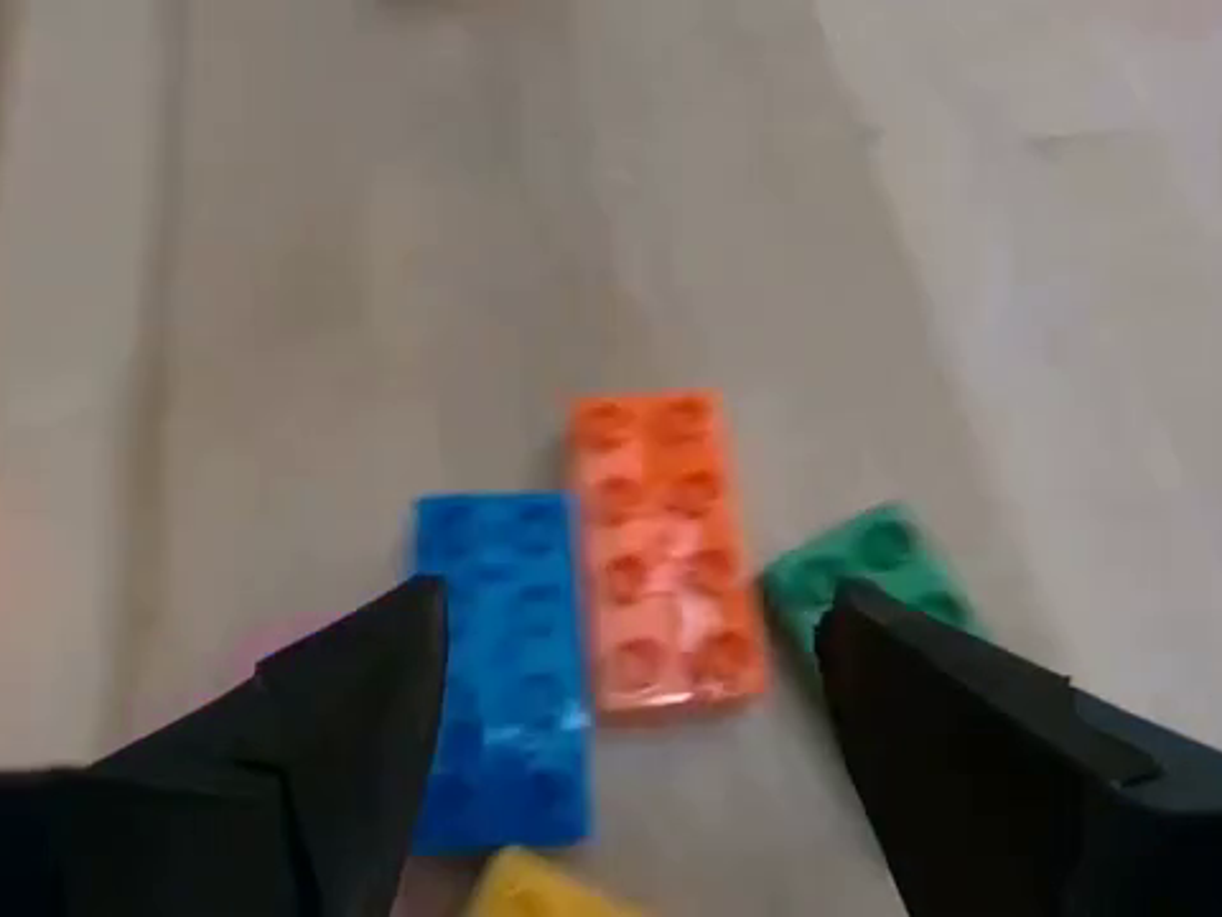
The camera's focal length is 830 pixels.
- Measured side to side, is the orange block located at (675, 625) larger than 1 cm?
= yes
